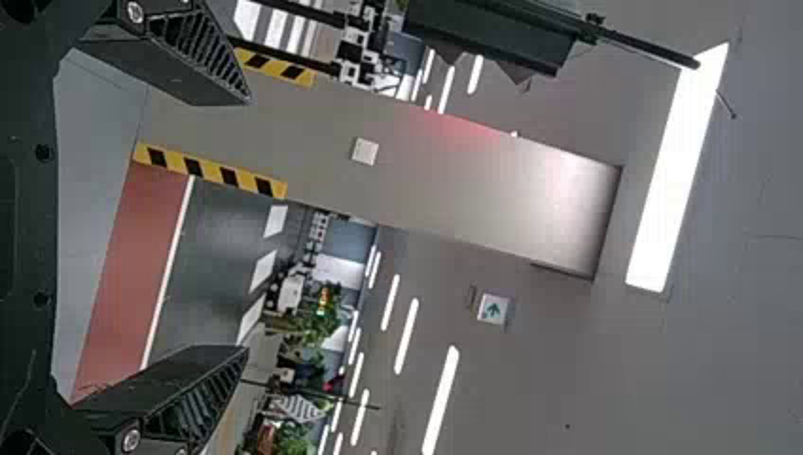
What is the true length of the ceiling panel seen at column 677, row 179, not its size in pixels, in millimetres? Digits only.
1201

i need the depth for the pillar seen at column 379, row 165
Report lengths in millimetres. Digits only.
2209

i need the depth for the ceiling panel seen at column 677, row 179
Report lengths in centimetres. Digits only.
198

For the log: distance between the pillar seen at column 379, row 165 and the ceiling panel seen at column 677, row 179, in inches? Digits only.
58

